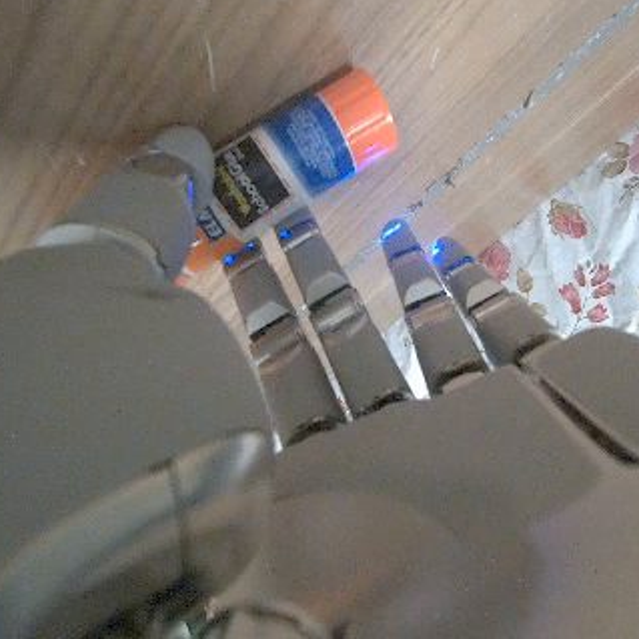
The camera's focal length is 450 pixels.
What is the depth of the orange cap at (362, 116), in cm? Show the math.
Real size ≈ 1.5 cm
Endpoints: (341, 127), (386, 105)
Size in pixels = √((386 - 341)² + (127 - 105)²) = 50 px
Distance = focal length · real size / size in pixels = 450 · 1.5 / 50 = 13.5 cm
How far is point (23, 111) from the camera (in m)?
0.100
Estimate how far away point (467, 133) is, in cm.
24.1
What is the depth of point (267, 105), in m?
0.141
